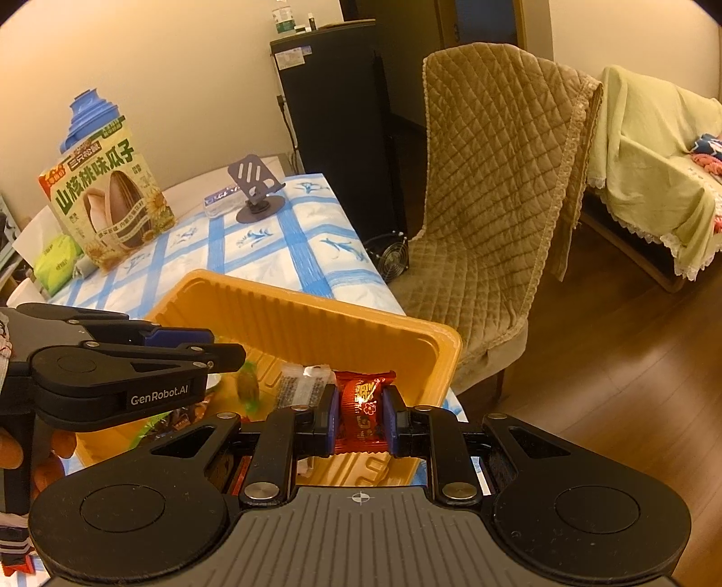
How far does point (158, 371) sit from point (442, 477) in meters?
0.119

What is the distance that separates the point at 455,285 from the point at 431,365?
2.027 feet

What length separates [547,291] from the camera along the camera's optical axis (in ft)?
4.193

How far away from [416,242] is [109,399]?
89.5cm

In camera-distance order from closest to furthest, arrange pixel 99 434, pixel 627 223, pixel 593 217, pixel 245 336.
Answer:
pixel 99 434, pixel 245 336, pixel 627 223, pixel 593 217

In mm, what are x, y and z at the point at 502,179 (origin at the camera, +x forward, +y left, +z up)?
(589, -281, 263)

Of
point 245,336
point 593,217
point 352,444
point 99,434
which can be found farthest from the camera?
point 593,217

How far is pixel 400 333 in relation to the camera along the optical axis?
21.7 centimetres

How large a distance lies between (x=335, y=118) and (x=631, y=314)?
1369 mm

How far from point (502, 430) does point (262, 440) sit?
0.200ft

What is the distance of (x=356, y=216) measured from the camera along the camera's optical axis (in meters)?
1.065

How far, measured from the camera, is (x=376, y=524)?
0.161 ft

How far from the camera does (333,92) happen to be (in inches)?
31.11

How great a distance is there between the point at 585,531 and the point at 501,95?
672 millimetres

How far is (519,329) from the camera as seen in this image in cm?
68.4

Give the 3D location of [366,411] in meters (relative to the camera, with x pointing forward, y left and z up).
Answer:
(0.131, -0.002, -0.039)

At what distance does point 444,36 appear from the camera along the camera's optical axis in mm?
1777

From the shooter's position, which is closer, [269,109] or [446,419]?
[446,419]

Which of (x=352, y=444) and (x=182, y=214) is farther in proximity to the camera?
(x=182, y=214)

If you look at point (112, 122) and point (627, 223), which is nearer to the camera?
point (112, 122)

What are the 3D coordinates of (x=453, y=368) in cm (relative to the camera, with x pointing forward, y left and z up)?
(18.8, -5.4, -3.2)

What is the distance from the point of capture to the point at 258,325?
0.956ft

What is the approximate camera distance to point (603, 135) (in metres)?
1.087
